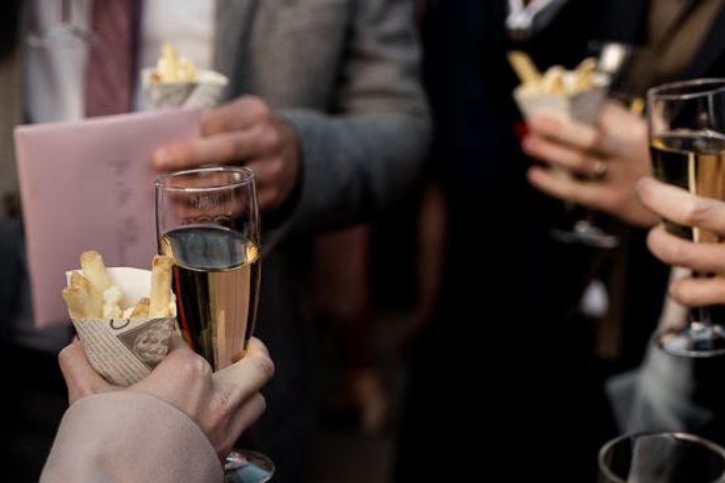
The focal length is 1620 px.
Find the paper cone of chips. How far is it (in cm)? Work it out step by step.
Location: (121, 316)
Opposite edges: (95, 252), (140, 379)
Size in pixels = √((140 − 95)² + (379 − 252)²) = 135 px
Actual size ≈ 7.6 cm
Distance = focal length × actual size ÷ size in pixels = 1620 × 7.6 ÷ 135 = 91.2 cm
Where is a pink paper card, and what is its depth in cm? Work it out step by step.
Location: (91, 194)
Opposite edges: (36, 325), (138, 115)
Size in pixels = √((138 − 36)² + (325 − 115)²) = 233 px
Actual size ≈ 16.8 cm
Distance = focal length × actual size ÷ size in pixels = 1620 × 16.8 ÷ 233 = 116.8 cm
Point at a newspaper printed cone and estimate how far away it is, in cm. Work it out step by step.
Location: (126, 334)
Opposite edges: (119, 384), (134, 269)
Size in pixels = √((134 − 119)² + (384 − 269)²) = 116 px
Actual size ≈ 6.5 cm
Distance = focal length × actual size ÷ size in pixels = 1620 × 6.5 ÷ 116 = 90.8 cm
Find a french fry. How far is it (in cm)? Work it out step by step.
Location: (161, 286)
Opposite edges: (161, 254), (161, 316)
Size in pixels = 316 − 254 = 62 px
Actual size ≈ 3.5 cm
Distance = focal length × actual size ÷ size in pixels = 1620 × 3.5 ÷ 62 = 91.5 cm
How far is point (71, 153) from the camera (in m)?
1.154
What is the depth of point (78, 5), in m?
1.344
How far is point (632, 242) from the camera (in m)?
1.532
